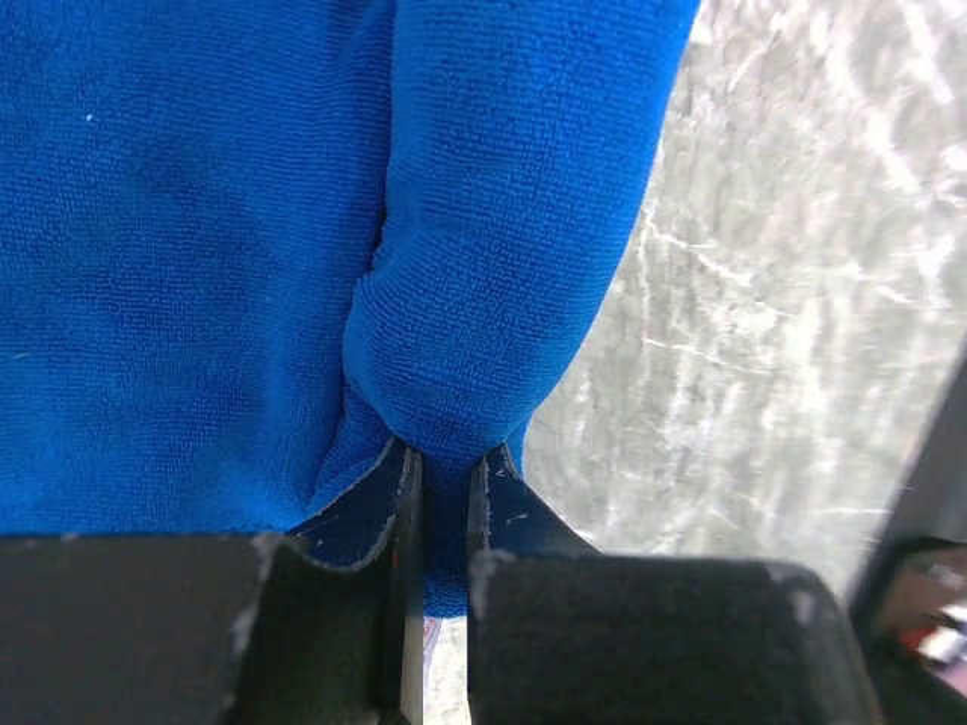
Camera-to-blue towel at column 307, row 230 range? No need to be exact.
Answer:
Looks like 13 centimetres.
Does the extended centerline of the gripper come within 3 centimetres of the blue towel? True or false?
Answer:
false
